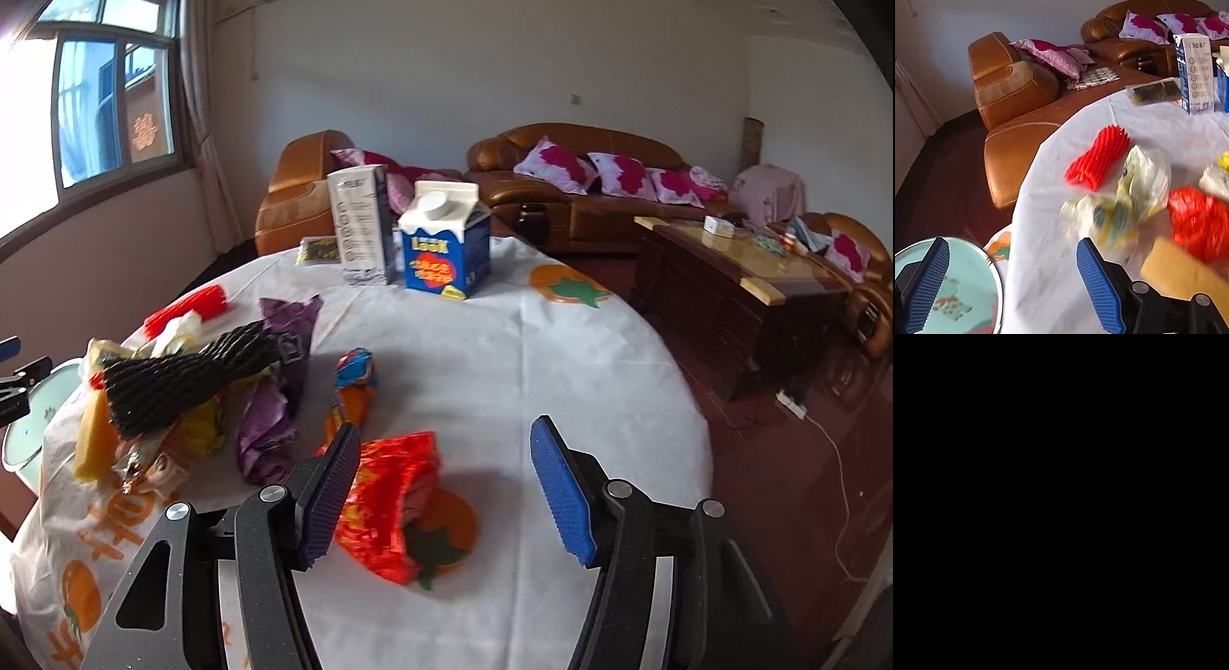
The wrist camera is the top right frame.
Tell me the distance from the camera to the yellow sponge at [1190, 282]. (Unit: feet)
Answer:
about 0.4 ft
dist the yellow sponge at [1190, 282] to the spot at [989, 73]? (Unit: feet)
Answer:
about 4.4 ft
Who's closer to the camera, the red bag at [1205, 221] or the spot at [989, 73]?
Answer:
the red bag at [1205, 221]
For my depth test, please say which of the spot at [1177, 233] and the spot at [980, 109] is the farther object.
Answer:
the spot at [980, 109]
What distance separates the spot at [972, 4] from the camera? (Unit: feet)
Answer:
about 6.4 ft
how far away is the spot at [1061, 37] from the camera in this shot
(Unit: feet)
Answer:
about 7.9 ft
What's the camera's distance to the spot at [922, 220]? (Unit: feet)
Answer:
about 4.4 ft
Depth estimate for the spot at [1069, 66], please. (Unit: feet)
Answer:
about 4.6 ft
